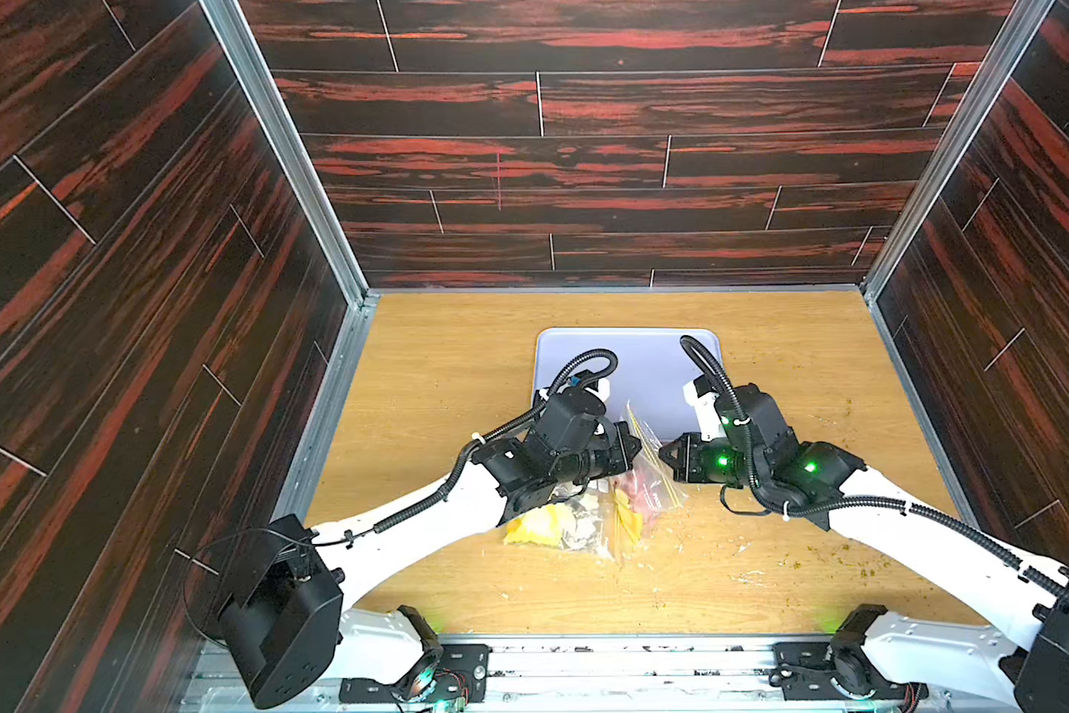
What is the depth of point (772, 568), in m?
0.85
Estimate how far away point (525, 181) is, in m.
0.99
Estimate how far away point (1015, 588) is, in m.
0.43
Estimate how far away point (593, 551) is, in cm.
83.1
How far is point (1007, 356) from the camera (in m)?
0.85
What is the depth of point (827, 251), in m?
1.17
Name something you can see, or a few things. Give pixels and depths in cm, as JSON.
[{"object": "aluminium front base rail", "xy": [544, 684], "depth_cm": 75.7}]
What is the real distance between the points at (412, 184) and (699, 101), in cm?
54.0
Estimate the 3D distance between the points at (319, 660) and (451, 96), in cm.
80.7
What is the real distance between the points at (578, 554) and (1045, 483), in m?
0.70
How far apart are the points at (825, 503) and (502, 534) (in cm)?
51.0
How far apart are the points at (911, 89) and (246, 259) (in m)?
1.13
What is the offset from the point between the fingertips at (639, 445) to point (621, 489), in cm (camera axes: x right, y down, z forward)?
-2.3, 7.6, 4.1
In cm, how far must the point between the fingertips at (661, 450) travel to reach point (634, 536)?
16.5
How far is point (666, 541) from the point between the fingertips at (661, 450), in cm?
17.5
